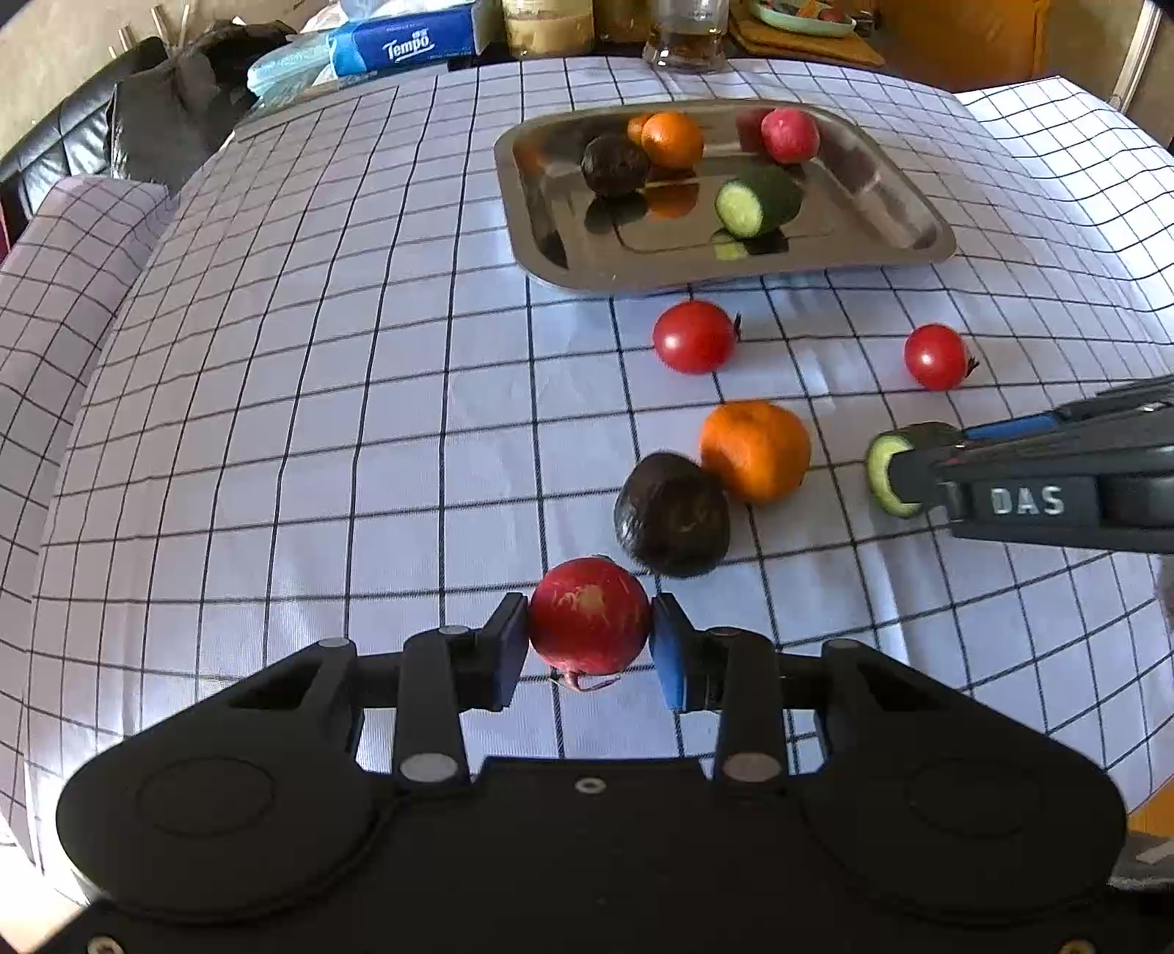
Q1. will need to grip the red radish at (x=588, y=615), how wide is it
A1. 34 mm

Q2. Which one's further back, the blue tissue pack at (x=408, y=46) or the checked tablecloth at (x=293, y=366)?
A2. the blue tissue pack

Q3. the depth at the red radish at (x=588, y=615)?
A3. 141 mm

